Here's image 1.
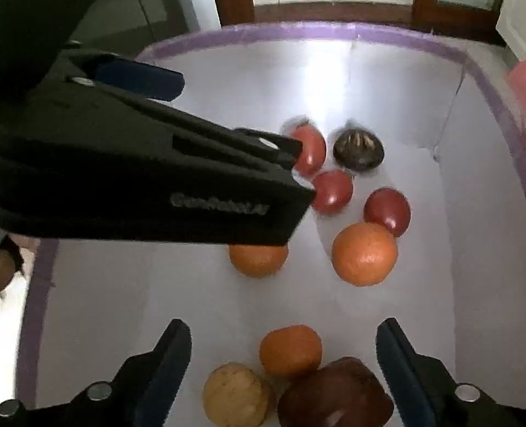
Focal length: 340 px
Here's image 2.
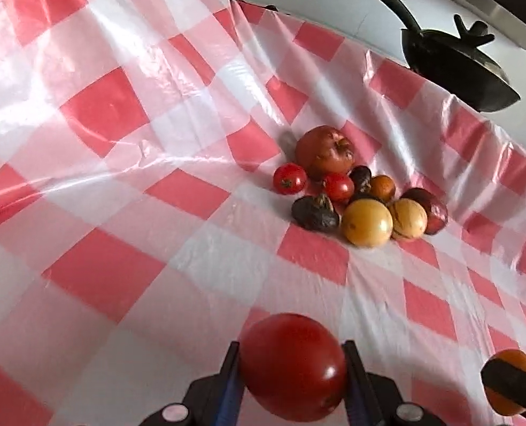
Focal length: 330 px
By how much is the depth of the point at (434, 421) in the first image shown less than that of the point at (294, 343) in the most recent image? 0.031 metres
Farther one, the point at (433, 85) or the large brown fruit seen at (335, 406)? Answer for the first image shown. the point at (433, 85)
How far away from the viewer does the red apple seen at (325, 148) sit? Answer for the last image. 0.345 metres
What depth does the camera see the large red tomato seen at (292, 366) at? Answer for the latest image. 0.090 metres
